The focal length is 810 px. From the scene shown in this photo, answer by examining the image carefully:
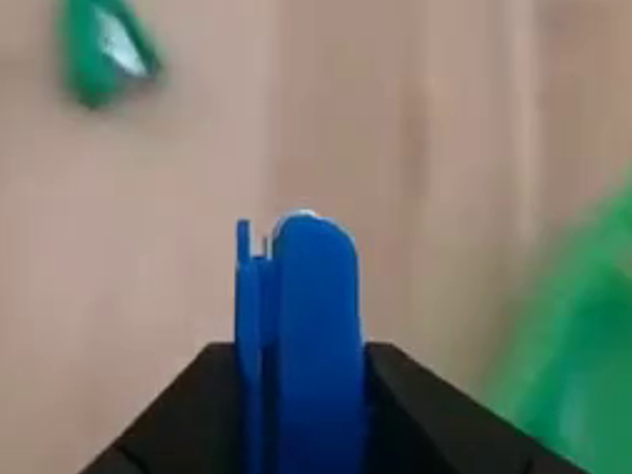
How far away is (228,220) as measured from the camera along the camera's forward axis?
246 mm

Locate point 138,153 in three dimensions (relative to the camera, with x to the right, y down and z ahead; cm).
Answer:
(-5.4, -2.5, 24.3)

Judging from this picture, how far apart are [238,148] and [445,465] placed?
189mm

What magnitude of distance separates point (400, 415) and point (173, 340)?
6.13 inches

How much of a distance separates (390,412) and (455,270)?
18.0 cm

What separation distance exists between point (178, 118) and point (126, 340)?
71 millimetres

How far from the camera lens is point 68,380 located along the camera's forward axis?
221 mm

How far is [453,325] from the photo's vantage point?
259mm

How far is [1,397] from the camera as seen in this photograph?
21.4cm

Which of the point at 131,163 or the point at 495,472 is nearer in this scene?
the point at 495,472

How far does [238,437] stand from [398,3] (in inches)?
8.84

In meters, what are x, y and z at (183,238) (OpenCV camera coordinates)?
(-0.040, 0.000, 0.240)

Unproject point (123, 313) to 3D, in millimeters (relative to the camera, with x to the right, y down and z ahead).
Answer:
(-56, 22, 230)

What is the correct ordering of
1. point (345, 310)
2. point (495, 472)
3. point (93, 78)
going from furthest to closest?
point (93, 78)
point (345, 310)
point (495, 472)

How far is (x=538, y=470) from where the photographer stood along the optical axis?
0.236 ft

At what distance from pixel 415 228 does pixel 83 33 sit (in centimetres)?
11.9

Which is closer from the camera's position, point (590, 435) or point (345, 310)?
point (345, 310)

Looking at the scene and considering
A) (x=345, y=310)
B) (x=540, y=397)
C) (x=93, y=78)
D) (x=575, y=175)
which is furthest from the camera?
(x=575, y=175)

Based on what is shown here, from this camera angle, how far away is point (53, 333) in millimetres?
222

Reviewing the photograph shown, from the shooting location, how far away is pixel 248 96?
258 millimetres

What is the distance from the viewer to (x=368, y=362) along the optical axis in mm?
99

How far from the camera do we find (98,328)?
227mm

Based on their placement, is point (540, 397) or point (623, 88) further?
point (623, 88)
